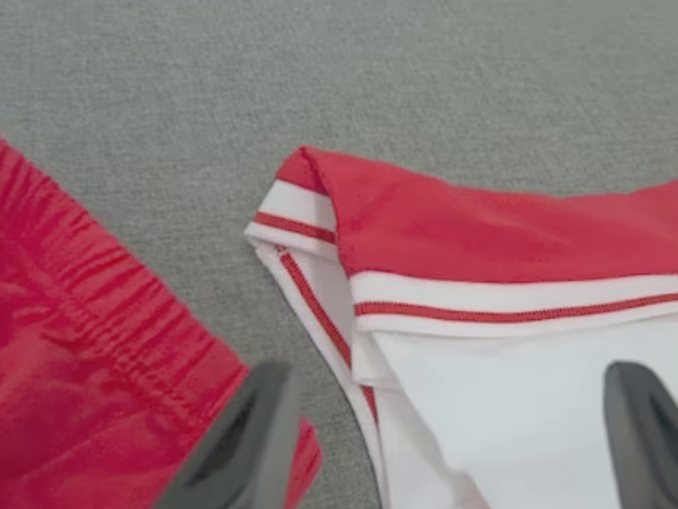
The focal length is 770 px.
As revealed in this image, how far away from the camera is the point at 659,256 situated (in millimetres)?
218

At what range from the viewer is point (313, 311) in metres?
0.201

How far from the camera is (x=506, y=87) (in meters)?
0.275

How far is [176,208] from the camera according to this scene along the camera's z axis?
0.219 metres

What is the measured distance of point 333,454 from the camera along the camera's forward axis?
0.179m

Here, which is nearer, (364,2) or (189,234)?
(189,234)

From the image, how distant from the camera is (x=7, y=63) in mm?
239

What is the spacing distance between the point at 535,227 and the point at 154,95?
12.0cm

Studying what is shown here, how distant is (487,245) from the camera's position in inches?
8.25

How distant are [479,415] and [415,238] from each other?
2.03 inches

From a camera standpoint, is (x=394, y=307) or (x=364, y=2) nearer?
(x=394, y=307)

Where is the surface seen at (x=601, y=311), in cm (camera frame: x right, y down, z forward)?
(7.2, 1.5, 20.5)

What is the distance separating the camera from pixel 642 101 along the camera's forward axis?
28.3 cm

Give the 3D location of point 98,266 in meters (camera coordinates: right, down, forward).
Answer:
(-0.053, 0.003, 0.180)

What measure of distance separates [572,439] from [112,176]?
14.1 cm

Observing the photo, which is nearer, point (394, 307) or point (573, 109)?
point (394, 307)

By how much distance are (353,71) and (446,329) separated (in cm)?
11.0

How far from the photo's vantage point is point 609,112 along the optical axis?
27.5cm

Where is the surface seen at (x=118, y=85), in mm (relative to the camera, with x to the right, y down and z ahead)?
(-64, -49, 243)

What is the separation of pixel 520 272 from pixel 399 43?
0.112m

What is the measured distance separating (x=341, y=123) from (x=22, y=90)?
9.1 centimetres
